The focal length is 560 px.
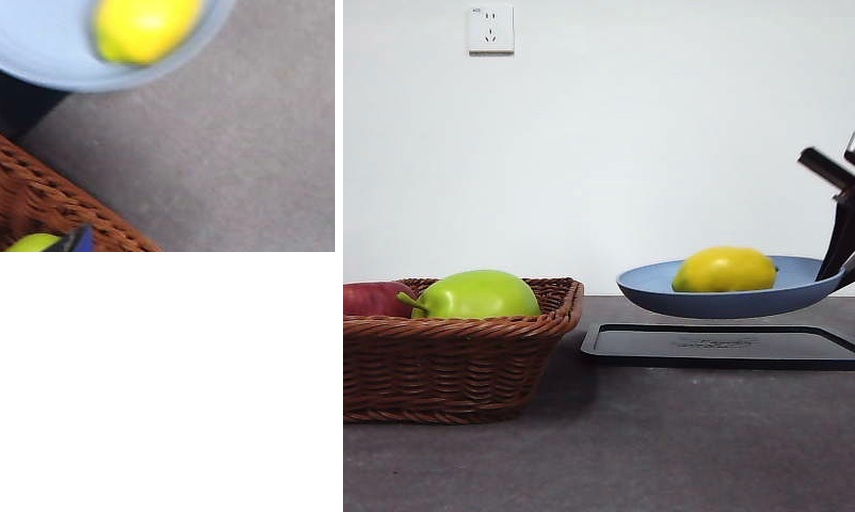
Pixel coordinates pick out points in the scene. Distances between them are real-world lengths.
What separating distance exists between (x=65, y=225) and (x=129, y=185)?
7.0 cm

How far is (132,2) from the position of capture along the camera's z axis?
38.7cm

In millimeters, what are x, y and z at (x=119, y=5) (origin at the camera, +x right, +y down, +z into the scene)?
(-32, -82, 390)

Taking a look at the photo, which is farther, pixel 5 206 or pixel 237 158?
pixel 237 158

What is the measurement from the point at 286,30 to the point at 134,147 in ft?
0.517

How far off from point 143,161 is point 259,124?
92 millimetres

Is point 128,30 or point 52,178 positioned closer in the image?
point 52,178

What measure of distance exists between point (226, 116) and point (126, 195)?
95 millimetres

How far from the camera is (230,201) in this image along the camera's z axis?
0.396m

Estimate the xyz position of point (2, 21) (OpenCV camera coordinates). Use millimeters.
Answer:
(-121, -77, 431)

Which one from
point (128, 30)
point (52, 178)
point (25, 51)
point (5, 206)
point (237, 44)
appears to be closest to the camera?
point (52, 178)

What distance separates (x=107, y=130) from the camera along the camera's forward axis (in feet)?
1.356

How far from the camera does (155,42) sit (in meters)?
0.392

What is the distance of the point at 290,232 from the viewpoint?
1.274 ft

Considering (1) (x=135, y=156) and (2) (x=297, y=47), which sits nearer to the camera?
(1) (x=135, y=156)

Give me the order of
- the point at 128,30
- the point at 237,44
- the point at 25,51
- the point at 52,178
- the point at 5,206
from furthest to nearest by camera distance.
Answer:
the point at 237,44
the point at 25,51
the point at 128,30
the point at 5,206
the point at 52,178

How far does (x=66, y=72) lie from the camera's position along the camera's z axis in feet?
1.312

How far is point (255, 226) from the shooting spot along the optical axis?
39.0 cm

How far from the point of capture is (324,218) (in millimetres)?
392

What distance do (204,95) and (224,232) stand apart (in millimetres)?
106

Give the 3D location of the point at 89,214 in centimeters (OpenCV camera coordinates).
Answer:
(-4.4, 5.0, 32.5)

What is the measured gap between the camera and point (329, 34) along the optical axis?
1.482 ft

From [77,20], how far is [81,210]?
167mm
